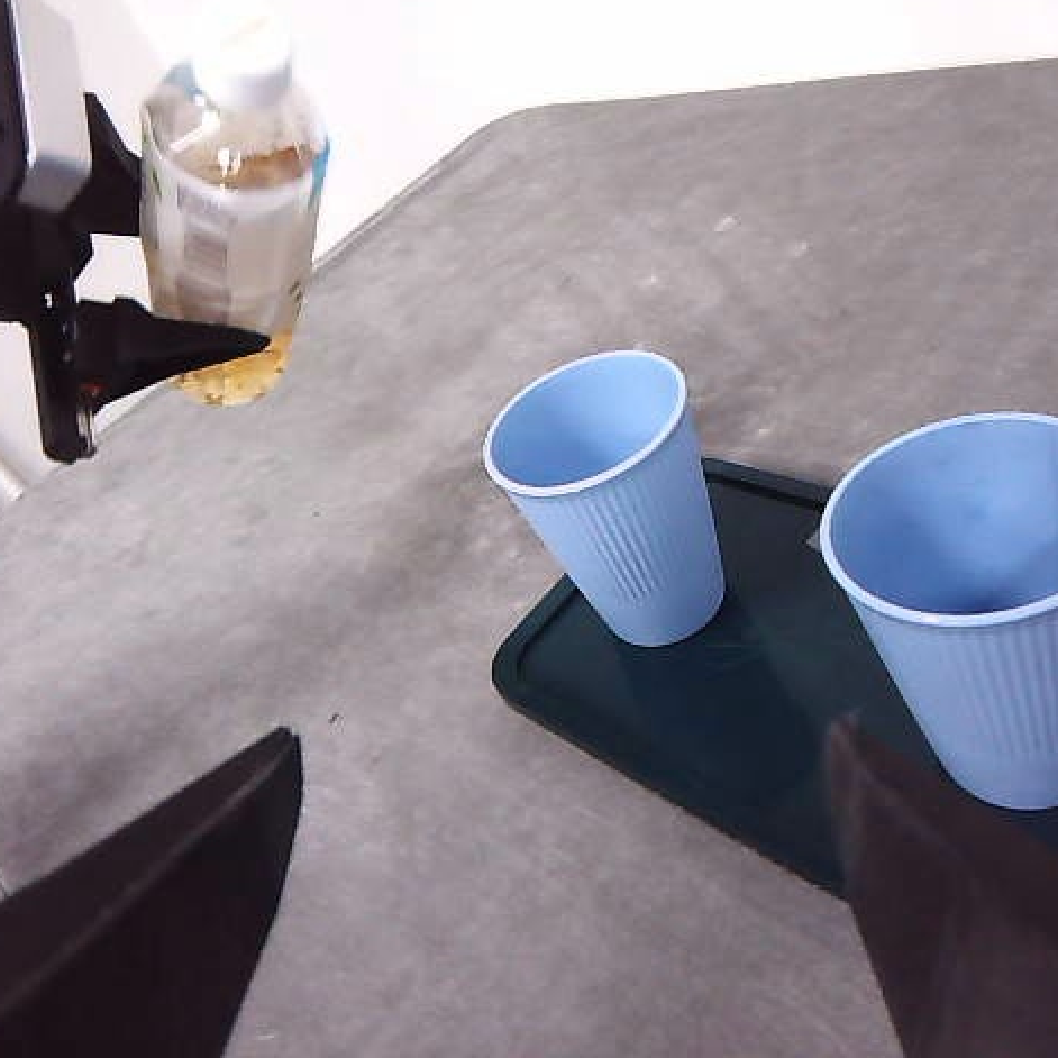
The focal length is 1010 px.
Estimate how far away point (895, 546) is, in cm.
31.8
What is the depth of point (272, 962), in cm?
38.6
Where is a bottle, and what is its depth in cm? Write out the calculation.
Pixel: (236, 147)
Edge pixels: (143, 202), (318, 206)
Apparent size = √((318 − 143)² + (206 − 202)²) = 175 px
True size ≈ 6.0 cm
Depth = focal length × true size ÷ apparent size = 1010 × 6.0 ÷ 175 = 34.6 cm
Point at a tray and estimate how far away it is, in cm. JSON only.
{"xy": [715, 719], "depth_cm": 38.2}
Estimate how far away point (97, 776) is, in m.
0.504
